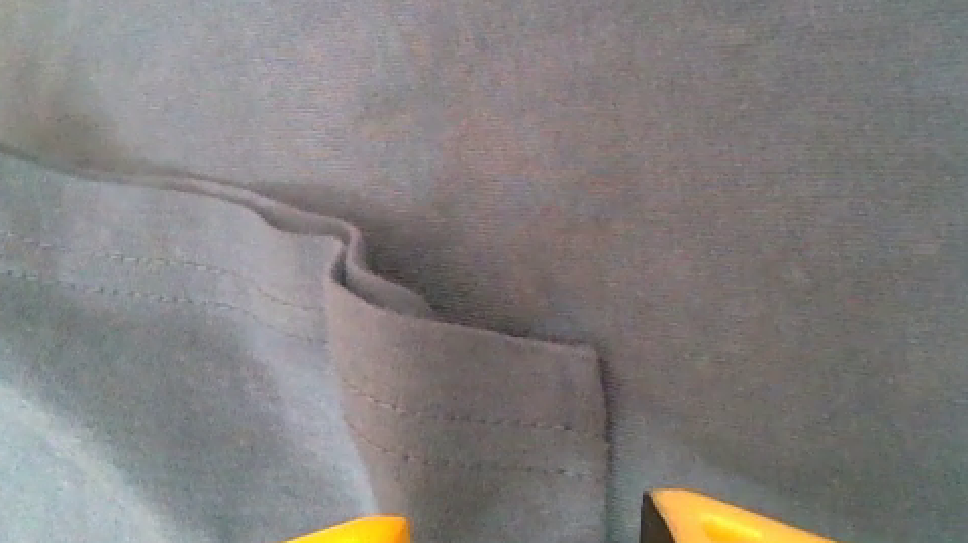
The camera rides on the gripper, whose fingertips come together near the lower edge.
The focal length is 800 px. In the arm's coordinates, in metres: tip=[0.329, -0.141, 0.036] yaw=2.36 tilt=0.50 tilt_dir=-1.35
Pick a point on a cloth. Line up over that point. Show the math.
Cloth: pixel (740, 75)
Where the gripper would land: (584, 462)
Error right in the picture ≈ 0.019 m
Error up in the picture ≈ 0.053 m
Picture right, in the arm's axes = (cos(yaw), sin(yaw)) = (cos(2.36), sin(2.36)) = (-0.710, 0.704)
Picture up, in the arm's axes = (-sin(yaw), cos(yaw)) = (-0.704, -0.710)
Move = error right × picture right + error up × picture up = 0.019 × (-0.710, 0.704) + 0.053 × (-0.704, -0.710) = (-0.051, -0.024) m
New position = tip + move = (0.329, -0.141) + (-0.051, -0.024) = (0.278, -0.165) m
Distance to move = √((-0.051)² + (-0.024)²) = 0.056 m
Already lined up (within 0.02 m)? 0.056 ≥ 0.02, so no
